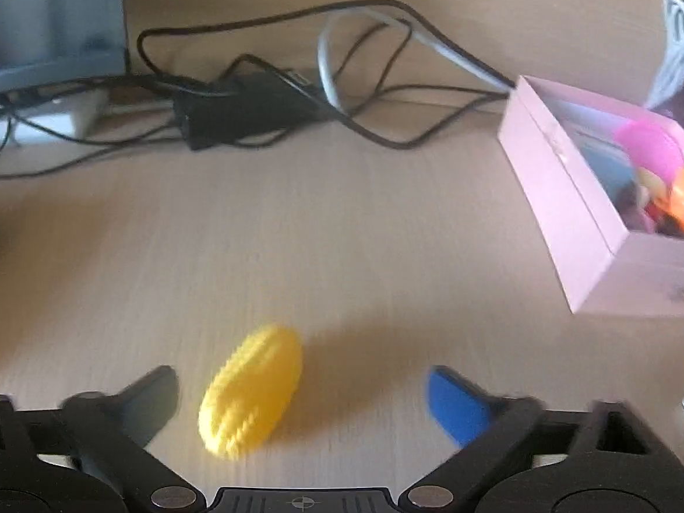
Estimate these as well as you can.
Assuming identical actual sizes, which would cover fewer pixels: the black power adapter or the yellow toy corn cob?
The black power adapter.
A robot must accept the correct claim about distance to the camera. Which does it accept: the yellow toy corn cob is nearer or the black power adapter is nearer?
The yellow toy corn cob is nearer.
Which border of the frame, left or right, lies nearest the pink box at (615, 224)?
Right.
